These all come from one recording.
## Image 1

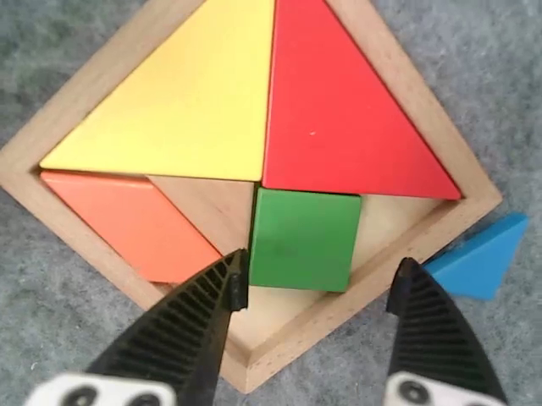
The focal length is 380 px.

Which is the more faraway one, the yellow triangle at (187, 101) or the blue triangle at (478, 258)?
The blue triangle.
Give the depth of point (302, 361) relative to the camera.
16.1 cm.
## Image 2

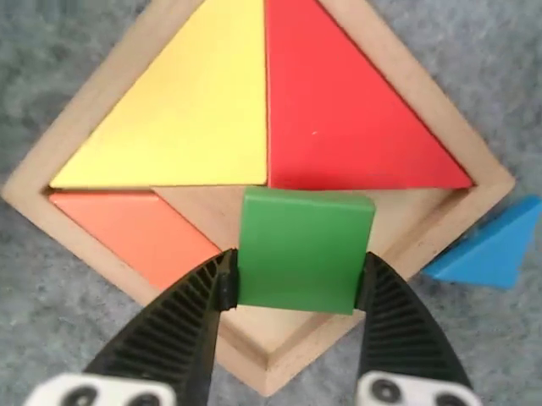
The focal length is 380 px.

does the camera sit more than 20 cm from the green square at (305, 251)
No.
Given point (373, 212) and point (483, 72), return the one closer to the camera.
Point (373, 212).
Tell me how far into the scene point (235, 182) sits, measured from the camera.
12.5 cm.
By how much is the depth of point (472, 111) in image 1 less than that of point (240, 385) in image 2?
2.6 cm.
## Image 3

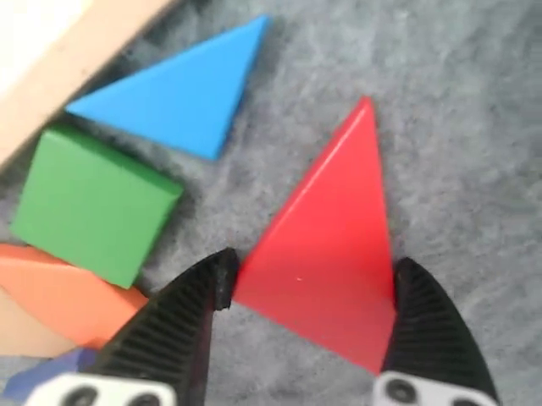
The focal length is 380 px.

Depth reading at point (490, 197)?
10.8 cm.
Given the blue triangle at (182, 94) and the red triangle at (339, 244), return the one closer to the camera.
The blue triangle.
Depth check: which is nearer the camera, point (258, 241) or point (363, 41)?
Point (363, 41).
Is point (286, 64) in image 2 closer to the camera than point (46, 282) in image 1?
Yes.
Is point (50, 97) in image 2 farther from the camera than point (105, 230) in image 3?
Yes.
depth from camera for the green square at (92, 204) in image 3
10.1 cm.
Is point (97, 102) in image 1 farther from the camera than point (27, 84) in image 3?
Yes.
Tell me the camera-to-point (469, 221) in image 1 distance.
13.7 cm.
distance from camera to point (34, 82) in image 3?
8.6 cm.
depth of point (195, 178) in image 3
10.7 cm.
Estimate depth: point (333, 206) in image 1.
13.0 cm.
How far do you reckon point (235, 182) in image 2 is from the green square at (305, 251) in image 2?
3.3 cm.
